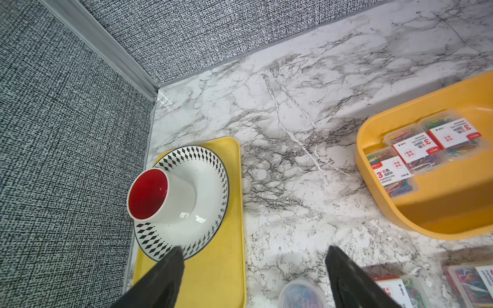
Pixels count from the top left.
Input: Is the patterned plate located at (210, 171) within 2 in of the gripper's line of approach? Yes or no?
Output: no
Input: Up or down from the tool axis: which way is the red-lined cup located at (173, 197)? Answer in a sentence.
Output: In the end effector's frame, the vertical direction toward the red-lined cup located at (173, 197) is down.
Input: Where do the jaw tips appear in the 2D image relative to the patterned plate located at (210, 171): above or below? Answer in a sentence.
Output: The jaw tips appear below the patterned plate located at (210, 171) in the 2D image.
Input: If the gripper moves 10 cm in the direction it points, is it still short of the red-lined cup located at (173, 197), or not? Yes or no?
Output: yes
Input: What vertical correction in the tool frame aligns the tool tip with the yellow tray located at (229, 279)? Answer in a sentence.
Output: The gripper's vertical error to the yellow tray located at (229, 279), expressed in its own frame, is 20.2 cm down.
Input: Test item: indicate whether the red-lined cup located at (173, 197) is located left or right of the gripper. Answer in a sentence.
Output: Compared with the jaws, the red-lined cup located at (173, 197) is off to the left.
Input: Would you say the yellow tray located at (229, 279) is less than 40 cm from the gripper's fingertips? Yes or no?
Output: yes
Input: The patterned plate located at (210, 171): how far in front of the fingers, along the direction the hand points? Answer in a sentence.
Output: The patterned plate located at (210, 171) lies ahead of the gripper tips, along the gripper axis, by 23.3 cm.
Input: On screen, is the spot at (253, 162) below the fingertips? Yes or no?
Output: No.
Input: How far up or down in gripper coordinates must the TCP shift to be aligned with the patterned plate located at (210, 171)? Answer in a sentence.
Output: The gripper's vertical error to the patterned plate located at (210, 171), expressed in its own frame, is 9.2 cm down.
